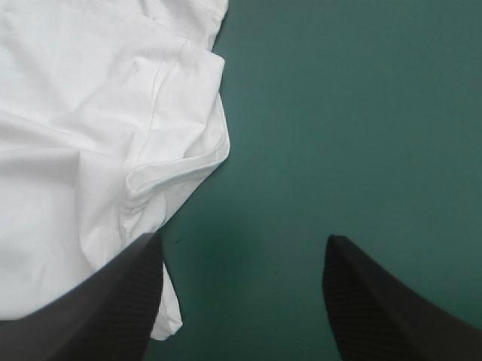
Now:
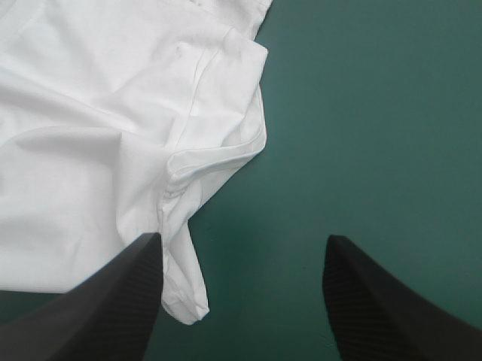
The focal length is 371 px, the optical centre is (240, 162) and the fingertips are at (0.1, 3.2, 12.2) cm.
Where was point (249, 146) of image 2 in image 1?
[213, 155]
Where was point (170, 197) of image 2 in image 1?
[131, 213]
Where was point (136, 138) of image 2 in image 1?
[95, 155]
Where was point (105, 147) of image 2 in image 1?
[64, 167]
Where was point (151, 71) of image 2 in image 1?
[108, 87]
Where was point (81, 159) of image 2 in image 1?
[42, 180]
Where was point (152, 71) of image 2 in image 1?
[110, 88]
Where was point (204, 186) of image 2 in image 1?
[169, 199]
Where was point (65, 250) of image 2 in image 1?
[31, 275]
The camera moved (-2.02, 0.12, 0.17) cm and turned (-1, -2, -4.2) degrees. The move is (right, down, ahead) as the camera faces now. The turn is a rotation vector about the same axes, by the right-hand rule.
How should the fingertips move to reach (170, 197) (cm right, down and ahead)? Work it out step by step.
Match in image 1: (131, 213)
Lens distortion: small
Corrected for the turn = (131, 213) rotated by (1, 2, 4.2) degrees = (142, 198)
Disparity in x = 142 - 170 = -28 px
Pixels from centre = 142 - 240 = -98 px
Depth = (focal length * move right - pixels from centre * move ahead) / disparity = (371 * (-2.02) - (-98) * 0.17) / (-28) = (-749.42 - (-16.66)) / (-28) = -732.76 / (-28) = 26.2 cm
Right of the camera = (x - centre x) * depth / focal length = (170 - 240) * 26.2 / 371 = -4.9 cm
Down from the camera = (y - centre y) * depth / focal length = (197 - 162) * 26.2 / 371 = 2.5 cm
From the fingertips = (right, down, depth) - fingertips = (-4.9, 2.5, 26.2) - (0.1, 3.2, 12.2) = (-5.0, -0.7, 14.0) cm
Between the fingers? no
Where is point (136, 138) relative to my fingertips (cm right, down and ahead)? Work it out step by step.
Match in image 1: (95, 155)
Lens distortion: small
Corrected for the turn = (95, 155) rotated by (1, 2, 4.2) degrees = (111, 139)
Disparity in x = 111 - 136 = -25 px
Pixels from centre = 111 - 240 = -129 px
Depth = (focal length * move right - pixels from centre * move ahead) / disparity = (371 * (-2.02) - (-129) * 0.17) / (-25) = (-749.42 - (-21.93)) / (-25) = -727.49 / (-25) = 29.1 cm
Right of the camera = (x - centre x) * depth / focal length = (136 - 240) * 29.1 / 371 = -8.2 cm
Down from the camera = (y - centre y) * depth / focal length = (138 - 162) * 29.1 / 371 = -1.9 cm
From the fingertips = (right, down, depth) - fingertips = (-8.2, -1.9, 29.1) - (0.1, 3.2, 12.2) = (-8.3, -5.1, 16.9) cm
Between the fingers? no
